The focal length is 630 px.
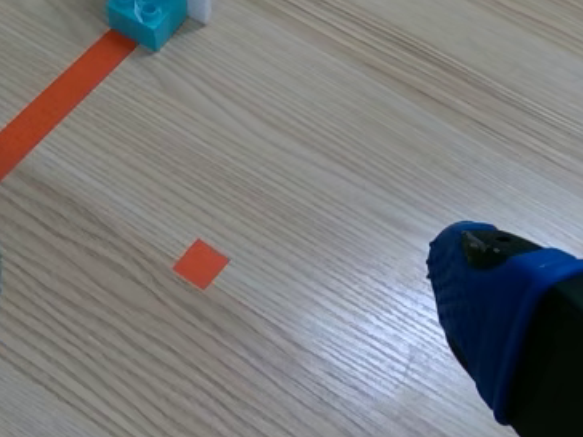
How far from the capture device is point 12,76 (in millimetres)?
335

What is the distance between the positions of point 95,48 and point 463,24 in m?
0.23

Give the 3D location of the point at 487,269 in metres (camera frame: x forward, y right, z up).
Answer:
(0.103, 0.032, -0.008)

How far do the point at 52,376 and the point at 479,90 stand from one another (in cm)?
28.5

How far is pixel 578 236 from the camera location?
345 mm

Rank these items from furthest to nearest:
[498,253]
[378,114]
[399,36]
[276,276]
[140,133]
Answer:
[399,36]
[378,114]
[140,133]
[276,276]
[498,253]

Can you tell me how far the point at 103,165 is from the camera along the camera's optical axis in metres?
0.32

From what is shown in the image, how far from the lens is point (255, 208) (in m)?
0.32

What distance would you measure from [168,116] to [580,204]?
23.4 centimetres

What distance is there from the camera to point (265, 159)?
337mm

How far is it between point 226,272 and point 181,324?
0.110 feet

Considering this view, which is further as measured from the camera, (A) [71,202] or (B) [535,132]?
(B) [535,132]

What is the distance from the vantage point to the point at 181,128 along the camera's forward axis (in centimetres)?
33.7

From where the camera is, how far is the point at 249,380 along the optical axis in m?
0.28

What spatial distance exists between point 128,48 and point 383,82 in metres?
0.15

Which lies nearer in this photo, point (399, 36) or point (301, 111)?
point (301, 111)

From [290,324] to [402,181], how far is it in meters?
0.10

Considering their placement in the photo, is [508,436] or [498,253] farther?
[508,436]

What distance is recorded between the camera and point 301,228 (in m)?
0.32

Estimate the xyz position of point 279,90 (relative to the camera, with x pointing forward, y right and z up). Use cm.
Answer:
(35.8, -0.7, 7.3)

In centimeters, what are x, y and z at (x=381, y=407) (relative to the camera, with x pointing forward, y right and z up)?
(28.8, 4.1, -8.7)

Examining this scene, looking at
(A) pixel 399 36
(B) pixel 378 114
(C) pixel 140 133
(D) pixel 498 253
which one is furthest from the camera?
(A) pixel 399 36

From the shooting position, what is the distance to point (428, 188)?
344mm
